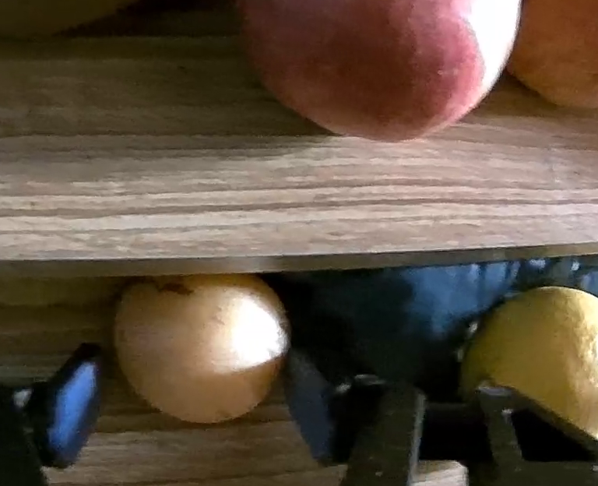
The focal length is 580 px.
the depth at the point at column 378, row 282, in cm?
Roughly 14.6 cm

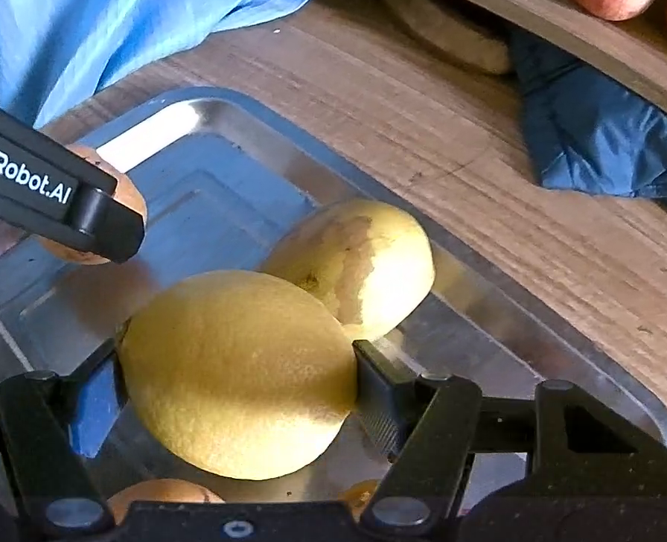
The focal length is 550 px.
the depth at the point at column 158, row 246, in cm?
Roughly 22.3 cm

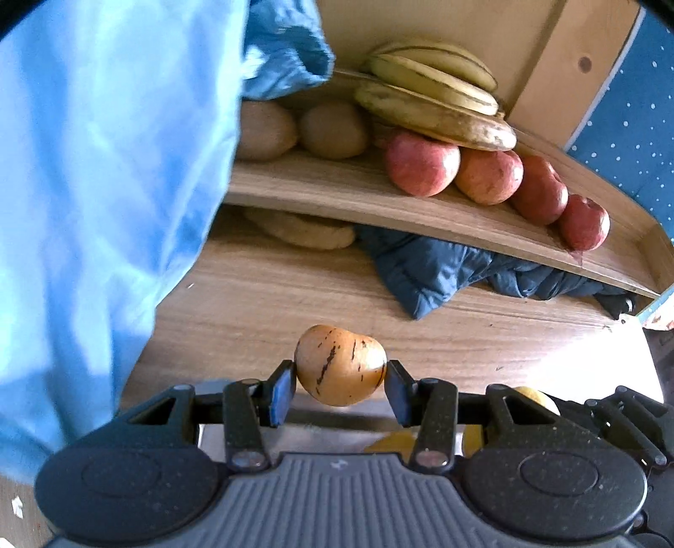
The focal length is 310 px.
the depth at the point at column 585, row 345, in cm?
Roughly 29.0 cm

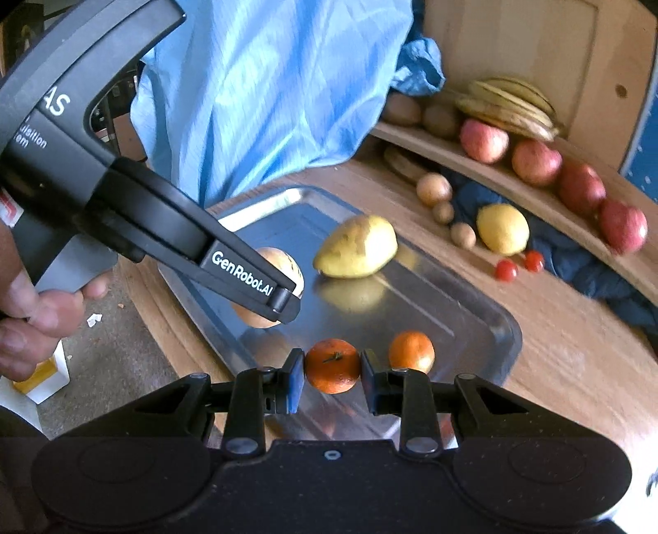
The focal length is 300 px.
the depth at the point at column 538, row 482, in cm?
Roughly 3.8 cm

